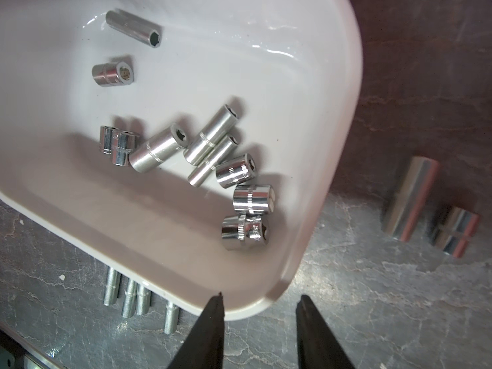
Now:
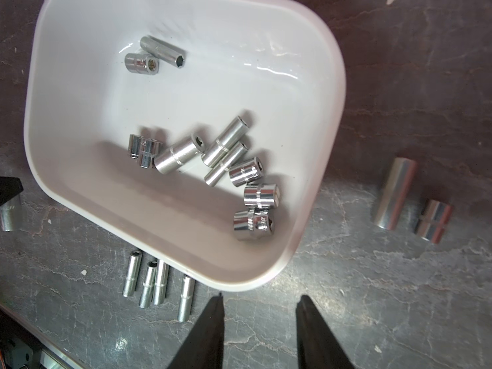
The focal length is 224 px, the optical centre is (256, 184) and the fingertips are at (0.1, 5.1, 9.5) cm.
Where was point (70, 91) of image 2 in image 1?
[25, 74]
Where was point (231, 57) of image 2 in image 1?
[215, 33]
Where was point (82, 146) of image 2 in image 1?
[46, 140]
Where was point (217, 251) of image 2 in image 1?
[202, 262]
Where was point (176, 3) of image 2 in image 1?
out of view
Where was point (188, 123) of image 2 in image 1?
[168, 113]
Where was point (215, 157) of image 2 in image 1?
[199, 153]
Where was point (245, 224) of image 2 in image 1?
[234, 232]
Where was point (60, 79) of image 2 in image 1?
[10, 59]
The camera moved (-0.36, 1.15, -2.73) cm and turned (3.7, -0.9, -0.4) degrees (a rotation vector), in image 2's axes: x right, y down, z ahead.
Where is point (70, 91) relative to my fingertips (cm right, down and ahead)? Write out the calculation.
Match in image 1: (25, 74)
Lens distortion: small
With the camera's turn undone = (25, 74) rotated by (-3.7, 0.9, 0.4) degrees = (39, 91)
Shift in x = 39 - 70 = -31 px
Pixels from centre = 39 - 256 = -217 px
Depth = (focal length * move right - pixels from centre * move ahead) / shift = (224 * (-0.36) - (-217) * (-2.73)) / (-31) = (-80.64 - 592.41) / (-31) = -673.05 / (-31) = 21.7 cm
Right of the camera ~ -18.1 cm
Down from the camera ~ -8.4 cm
Offset = (right, down, depth) - fingertips = (-18.1, -8.4, 21.7) - (0.1, 5.1, 9.5) = (-18.2, -13.5, 12.2) cm
Between the fingers? no
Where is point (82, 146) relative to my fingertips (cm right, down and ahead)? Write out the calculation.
Match in image 1: (46, 140)
Lens distortion: small
With the camera's turn undone = (46, 140) rotated by (-3.7, 0.9, 0.4) degrees = (55, 154)
Shift in x = 55 - 82 = -27 px
Pixels from centre = 55 - 256 = -201 px
Depth = (focal length * move right - pixels from centre * move ahead) / shift = (224 * (-0.36) - (-201) * (-2.73)) / (-27) = (-80.64 - 548.73) / (-27) = -629.37 / (-27) = 23.3 cm
Right of the camera ~ -18.2 cm
Down from the camera ~ -3.7 cm
Offset = (right, down, depth) - fingertips = (-18.2, -3.7, 23.3) - (0.1, 5.1, 9.5) = (-18.3, -8.8, 13.8) cm
Between the fingers? no
